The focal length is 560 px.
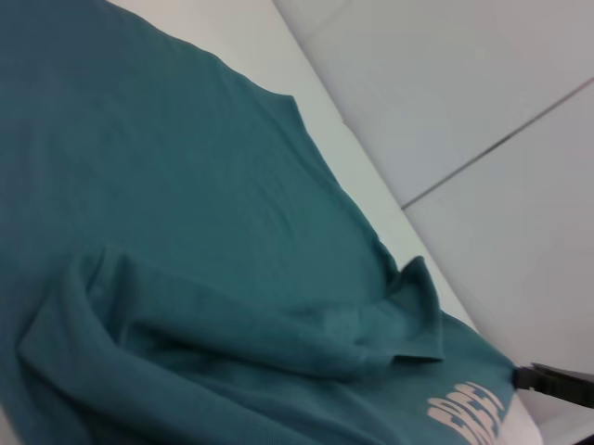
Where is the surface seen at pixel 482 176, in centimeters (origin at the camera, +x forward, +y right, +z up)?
(91.7, 30.9, 8.0)

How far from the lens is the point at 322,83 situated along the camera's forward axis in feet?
3.50

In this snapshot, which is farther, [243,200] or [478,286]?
[478,286]

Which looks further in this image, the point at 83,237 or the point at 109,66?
the point at 109,66

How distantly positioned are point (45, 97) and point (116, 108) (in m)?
0.06

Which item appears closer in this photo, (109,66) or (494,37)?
(109,66)

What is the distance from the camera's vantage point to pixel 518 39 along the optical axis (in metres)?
0.90

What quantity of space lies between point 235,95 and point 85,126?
252 millimetres

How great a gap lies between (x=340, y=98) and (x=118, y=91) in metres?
0.70

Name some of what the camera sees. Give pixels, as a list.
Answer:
- letters (468, 412)

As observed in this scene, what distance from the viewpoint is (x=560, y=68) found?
0.87m

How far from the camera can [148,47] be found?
48.0 centimetres

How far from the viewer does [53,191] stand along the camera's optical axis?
29.9 cm

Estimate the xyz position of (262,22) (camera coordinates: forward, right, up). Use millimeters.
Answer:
(933, -47, 335)

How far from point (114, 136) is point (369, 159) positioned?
0.69 meters

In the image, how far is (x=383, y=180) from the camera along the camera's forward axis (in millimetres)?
996

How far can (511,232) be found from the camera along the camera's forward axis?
0.89m

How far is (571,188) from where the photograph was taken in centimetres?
85.2
